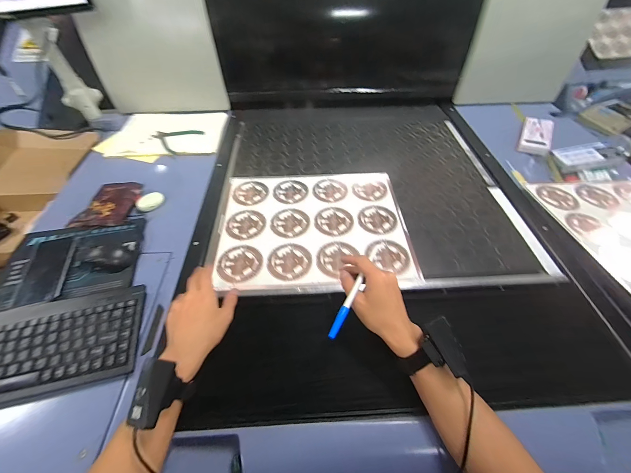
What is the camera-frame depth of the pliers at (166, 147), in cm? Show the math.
Edge pixels: (151, 136), (205, 134)
Real size parallel to the image plane ≈ 16.3 cm
Apparent size = sqrt((205 - 151)^2 + (136 - 134)^2) = 54 px
Focal length ≈ 270 px
Depth = focal length * real size / apparent size = 270 * 16.3 / 54 = 81.5 cm
